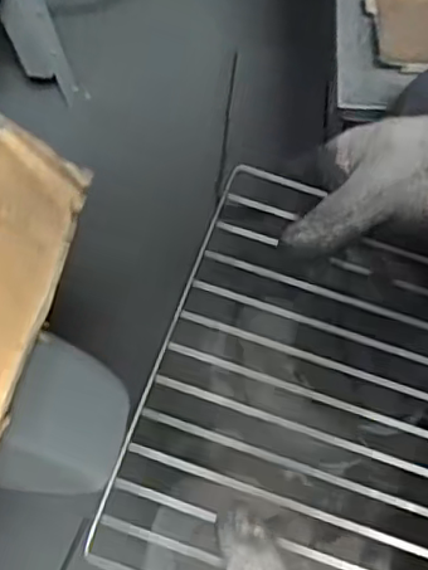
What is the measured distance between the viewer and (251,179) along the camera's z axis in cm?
45.9

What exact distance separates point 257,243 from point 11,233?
177mm

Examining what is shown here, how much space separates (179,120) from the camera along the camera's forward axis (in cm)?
128.1

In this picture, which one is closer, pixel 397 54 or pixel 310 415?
pixel 310 415

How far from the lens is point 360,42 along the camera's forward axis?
2.179 feet

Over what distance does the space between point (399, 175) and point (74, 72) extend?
0.923 meters

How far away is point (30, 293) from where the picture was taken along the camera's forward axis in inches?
12.26

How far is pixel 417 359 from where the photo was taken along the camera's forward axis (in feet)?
1.389

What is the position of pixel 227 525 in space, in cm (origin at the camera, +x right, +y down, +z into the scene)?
(0.7, 12.4, 38.0)

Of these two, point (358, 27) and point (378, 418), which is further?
point (358, 27)

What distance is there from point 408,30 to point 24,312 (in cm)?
49.8

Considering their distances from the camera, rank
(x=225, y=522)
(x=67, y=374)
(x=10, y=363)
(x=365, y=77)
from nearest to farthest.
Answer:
(x=10, y=363), (x=67, y=374), (x=225, y=522), (x=365, y=77)

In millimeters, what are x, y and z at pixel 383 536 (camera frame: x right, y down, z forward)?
(90, 134, 392)

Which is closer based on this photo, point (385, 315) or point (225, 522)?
point (225, 522)

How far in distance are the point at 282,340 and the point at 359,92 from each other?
1.024ft

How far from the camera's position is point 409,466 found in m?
0.402

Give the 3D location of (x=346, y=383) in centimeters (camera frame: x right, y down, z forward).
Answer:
(7.6, 5.6, 42.0)

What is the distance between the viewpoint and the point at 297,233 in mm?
435

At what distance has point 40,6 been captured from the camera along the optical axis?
106.0 cm

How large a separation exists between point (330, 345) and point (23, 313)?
7.50 inches

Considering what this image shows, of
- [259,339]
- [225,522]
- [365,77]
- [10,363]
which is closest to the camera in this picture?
[10,363]

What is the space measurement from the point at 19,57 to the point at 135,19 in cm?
20.1

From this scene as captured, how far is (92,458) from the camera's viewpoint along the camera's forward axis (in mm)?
369
